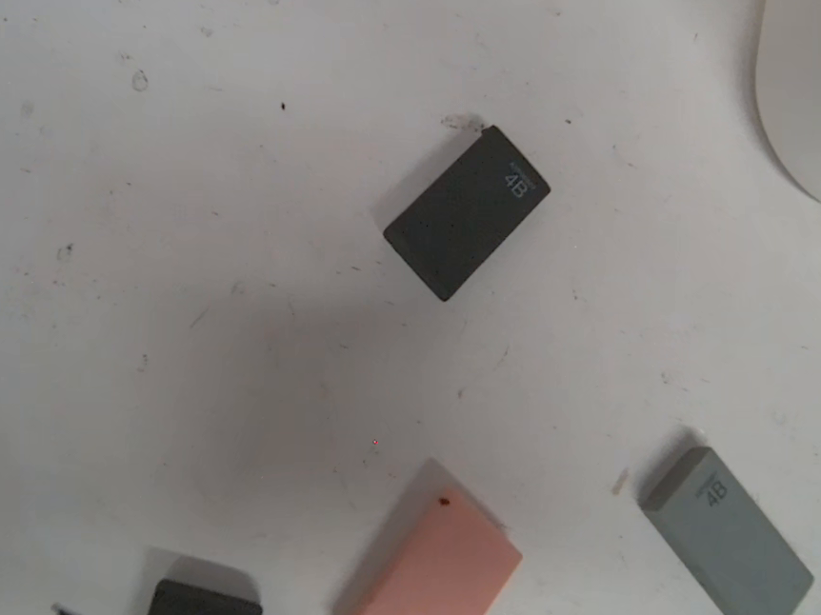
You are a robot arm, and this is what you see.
How far does the black eraser at (x=465, y=215) lie from the point of view of this shot? 17.7 centimeters
is the black eraser at (x=465, y=215) thinner than 1 centimeter across No
Need to know how long the black eraser at (x=465, y=215) is before moving on. 4.5 centimeters
